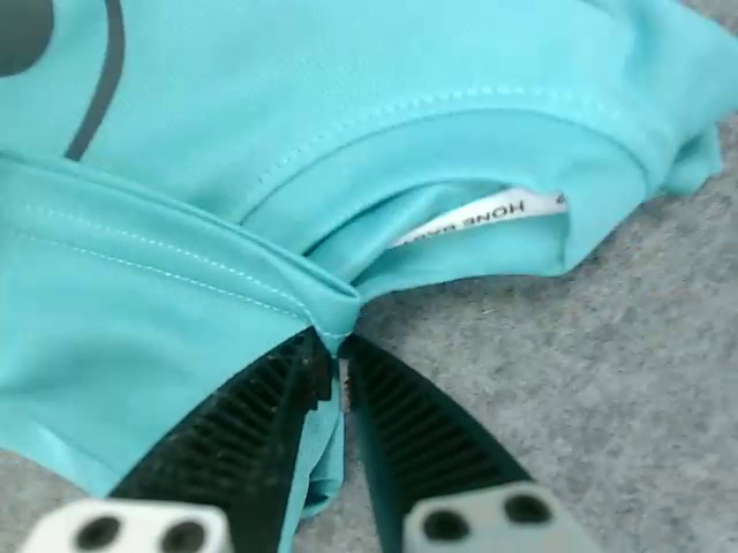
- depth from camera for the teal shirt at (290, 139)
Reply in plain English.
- Depth: 13 cm.
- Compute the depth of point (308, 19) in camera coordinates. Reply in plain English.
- Roughly 13 cm.
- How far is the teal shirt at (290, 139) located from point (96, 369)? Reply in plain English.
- 9 cm
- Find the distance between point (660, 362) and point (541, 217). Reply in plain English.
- I'd say 7 cm.
